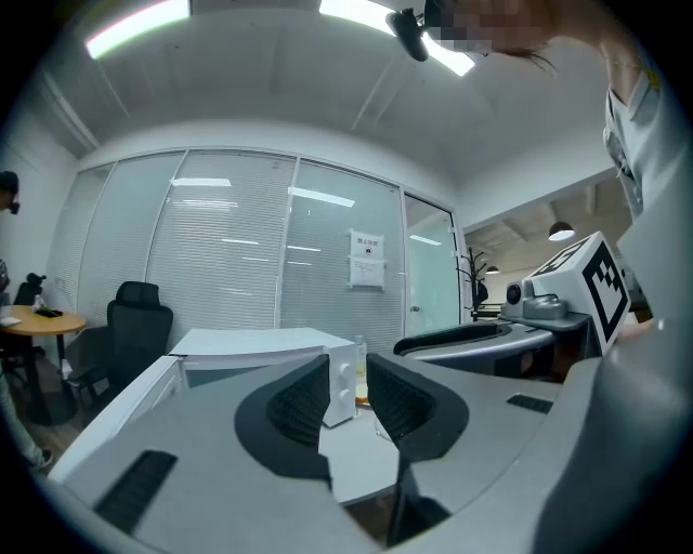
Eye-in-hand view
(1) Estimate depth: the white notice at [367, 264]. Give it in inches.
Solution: Estimated at 51.9 inches.
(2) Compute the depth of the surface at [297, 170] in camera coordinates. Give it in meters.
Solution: I'd say 1.208 meters.
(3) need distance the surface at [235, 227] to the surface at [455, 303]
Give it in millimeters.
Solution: That's roughly 2291 millimeters.
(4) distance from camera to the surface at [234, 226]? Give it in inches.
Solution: The camera is 39.6 inches from the surface at [234, 226].
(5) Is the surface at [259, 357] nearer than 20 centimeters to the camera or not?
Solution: Nope
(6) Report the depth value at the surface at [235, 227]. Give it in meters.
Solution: I'd say 1.008 meters.
